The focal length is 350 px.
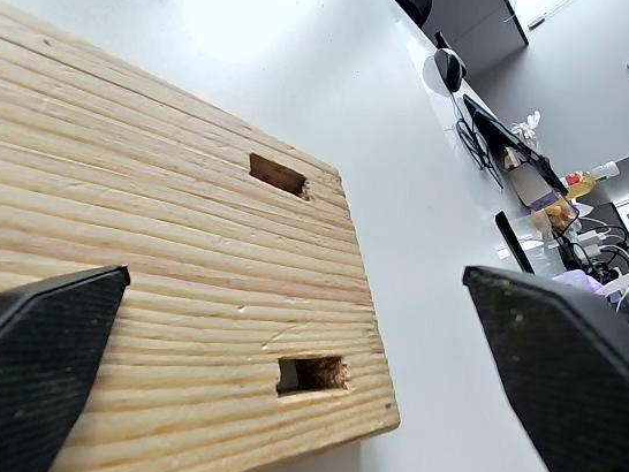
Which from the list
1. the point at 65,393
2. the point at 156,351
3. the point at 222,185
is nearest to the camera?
the point at 65,393

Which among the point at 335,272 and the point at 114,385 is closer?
the point at 114,385

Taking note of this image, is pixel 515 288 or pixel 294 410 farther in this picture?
pixel 294 410

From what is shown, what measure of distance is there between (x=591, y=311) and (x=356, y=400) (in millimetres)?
92

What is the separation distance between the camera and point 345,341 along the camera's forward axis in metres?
0.141

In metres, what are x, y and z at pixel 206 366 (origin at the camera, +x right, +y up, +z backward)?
(-0.032, -0.038, -0.100)

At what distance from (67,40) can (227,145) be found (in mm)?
58

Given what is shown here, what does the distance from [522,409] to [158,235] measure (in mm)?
105

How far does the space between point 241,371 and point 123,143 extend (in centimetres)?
8.1

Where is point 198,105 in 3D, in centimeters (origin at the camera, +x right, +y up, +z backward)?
(-4.6, 5.1, -14.0)

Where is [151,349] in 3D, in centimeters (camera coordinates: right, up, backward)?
(-4.4, -3.1, -9.3)

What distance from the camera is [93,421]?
0.078m

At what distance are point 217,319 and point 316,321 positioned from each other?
0.138 ft

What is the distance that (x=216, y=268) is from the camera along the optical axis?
0.115 m

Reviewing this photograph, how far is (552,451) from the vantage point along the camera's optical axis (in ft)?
0.209

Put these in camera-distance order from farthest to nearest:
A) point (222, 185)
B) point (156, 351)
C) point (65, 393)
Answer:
point (222, 185) > point (156, 351) > point (65, 393)

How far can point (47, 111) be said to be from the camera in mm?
100

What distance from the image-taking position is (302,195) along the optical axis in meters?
0.167

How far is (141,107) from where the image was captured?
0.122 metres

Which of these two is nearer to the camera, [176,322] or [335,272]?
[176,322]

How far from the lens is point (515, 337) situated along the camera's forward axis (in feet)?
0.247

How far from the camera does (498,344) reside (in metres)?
0.082
